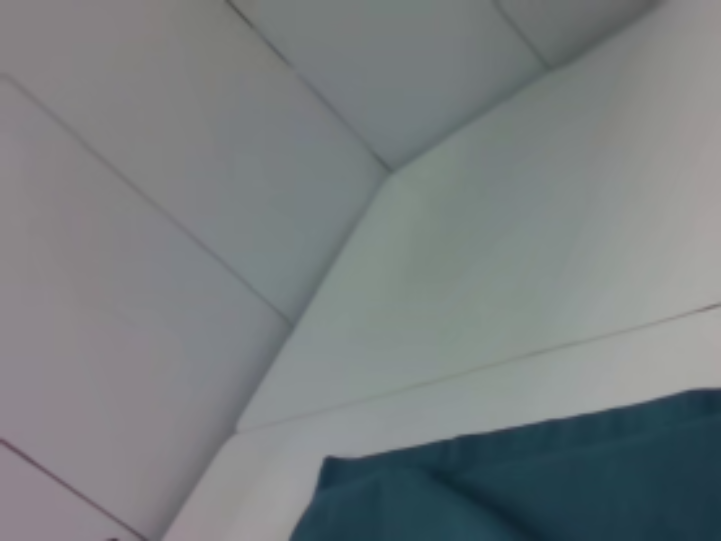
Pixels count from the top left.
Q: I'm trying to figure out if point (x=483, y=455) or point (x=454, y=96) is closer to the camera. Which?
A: point (x=483, y=455)
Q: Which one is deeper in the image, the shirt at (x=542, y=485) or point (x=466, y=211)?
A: point (x=466, y=211)
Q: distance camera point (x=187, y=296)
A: 40.6 inches
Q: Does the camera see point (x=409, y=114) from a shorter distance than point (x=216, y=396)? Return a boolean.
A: false
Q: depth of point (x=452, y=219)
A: 35.8 inches
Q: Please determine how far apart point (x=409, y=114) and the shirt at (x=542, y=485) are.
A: 34.1 inches
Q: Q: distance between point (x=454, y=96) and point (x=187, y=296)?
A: 21.3 inches
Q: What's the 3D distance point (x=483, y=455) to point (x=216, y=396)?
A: 23.6 inches
